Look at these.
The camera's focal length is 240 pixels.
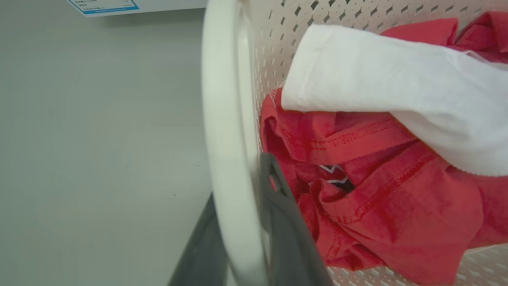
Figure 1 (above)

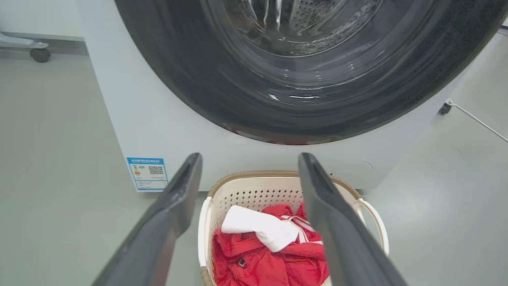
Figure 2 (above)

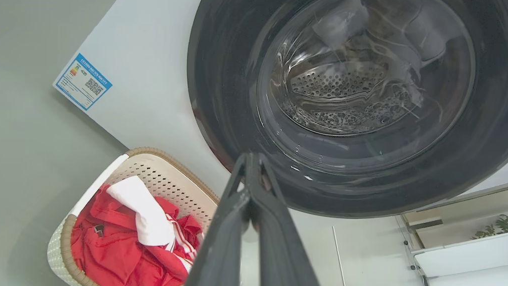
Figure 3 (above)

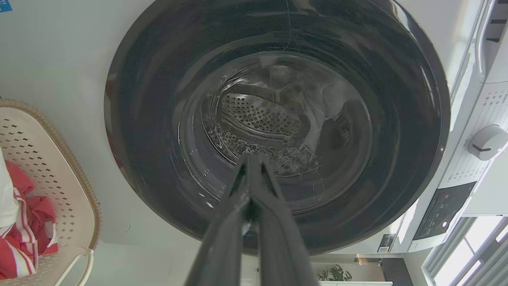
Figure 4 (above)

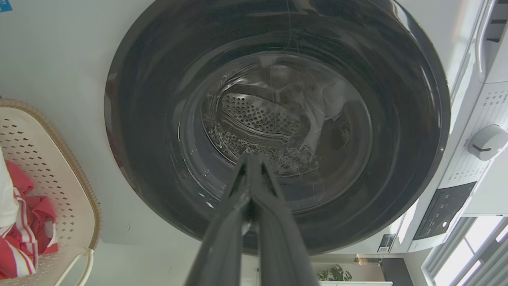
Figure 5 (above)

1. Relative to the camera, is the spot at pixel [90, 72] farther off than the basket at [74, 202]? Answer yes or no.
no
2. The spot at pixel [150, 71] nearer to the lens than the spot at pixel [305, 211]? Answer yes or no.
yes
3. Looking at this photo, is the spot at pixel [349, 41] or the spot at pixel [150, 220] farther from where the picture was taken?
the spot at pixel [150, 220]
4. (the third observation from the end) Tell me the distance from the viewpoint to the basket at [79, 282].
approx. 0.286 metres
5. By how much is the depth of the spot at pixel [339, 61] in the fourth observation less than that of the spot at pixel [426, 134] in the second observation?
0.698 metres
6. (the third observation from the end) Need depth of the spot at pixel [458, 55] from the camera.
approx. 0.312 metres
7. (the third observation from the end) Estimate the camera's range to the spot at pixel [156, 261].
approx. 0.420 metres
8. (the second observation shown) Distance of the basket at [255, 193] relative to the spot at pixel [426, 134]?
approx. 0.887 metres
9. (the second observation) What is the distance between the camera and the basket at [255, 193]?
approx. 0.504 metres
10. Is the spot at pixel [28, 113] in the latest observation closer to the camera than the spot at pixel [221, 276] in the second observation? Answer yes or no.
yes
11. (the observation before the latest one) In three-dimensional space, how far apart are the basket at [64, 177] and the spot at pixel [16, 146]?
approx. 0.083 metres
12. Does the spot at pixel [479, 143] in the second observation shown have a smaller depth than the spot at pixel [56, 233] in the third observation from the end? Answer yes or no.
no
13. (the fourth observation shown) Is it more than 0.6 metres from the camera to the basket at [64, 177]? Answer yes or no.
no
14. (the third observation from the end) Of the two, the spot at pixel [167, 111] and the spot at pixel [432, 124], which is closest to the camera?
the spot at pixel [432, 124]
